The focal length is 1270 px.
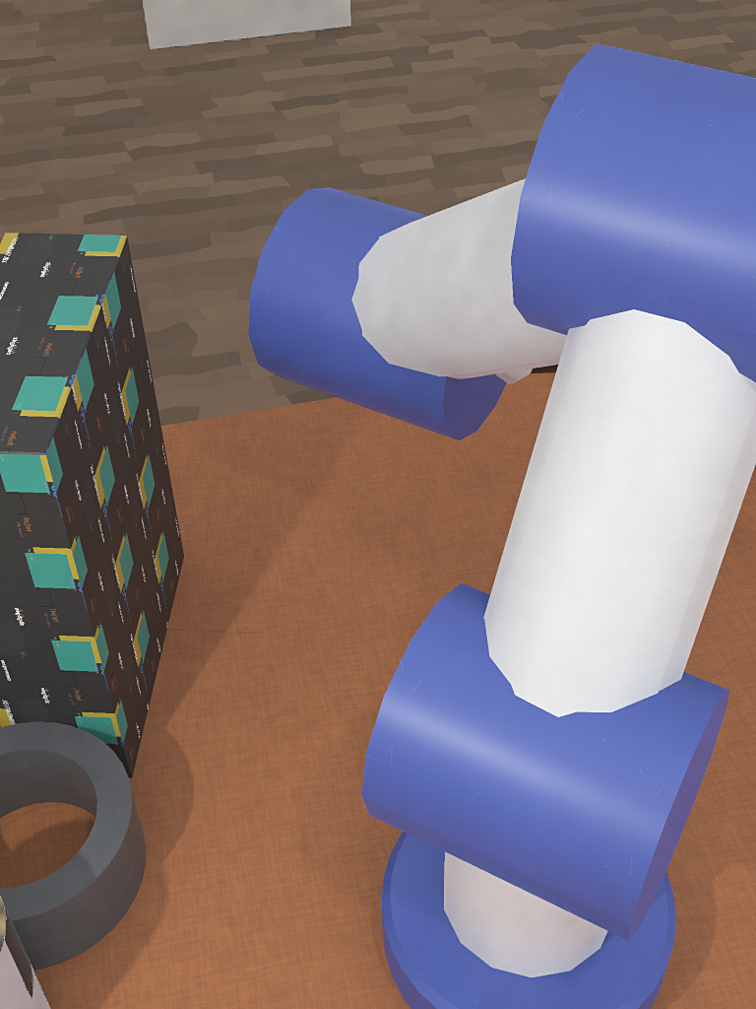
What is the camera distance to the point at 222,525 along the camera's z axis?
32.01 inches

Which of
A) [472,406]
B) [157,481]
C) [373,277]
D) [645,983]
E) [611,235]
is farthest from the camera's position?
[157,481]

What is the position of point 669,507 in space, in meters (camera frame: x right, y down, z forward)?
(0.101, 0.001, 0.441)

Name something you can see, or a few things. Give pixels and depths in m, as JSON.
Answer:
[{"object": "box", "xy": [81, 492], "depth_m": 0.567}]

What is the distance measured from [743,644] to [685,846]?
0.466ft

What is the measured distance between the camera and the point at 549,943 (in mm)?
540

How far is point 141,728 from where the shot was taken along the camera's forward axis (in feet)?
2.279

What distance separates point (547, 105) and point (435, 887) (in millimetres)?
2537

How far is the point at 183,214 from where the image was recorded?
256.1cm

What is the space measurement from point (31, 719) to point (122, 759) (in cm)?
5.3

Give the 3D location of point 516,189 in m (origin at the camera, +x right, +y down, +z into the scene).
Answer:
(0.056, -0.127, 0.515)

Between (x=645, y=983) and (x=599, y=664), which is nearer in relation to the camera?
(x=599, y=664)

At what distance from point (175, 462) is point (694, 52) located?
8.476 feet

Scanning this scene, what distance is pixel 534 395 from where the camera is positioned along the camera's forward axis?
901 mm

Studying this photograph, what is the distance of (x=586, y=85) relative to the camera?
1.400 feet

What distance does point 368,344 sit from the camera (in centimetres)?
61.8

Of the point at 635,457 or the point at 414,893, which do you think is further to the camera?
the point at 414,893

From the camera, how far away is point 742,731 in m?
0.694
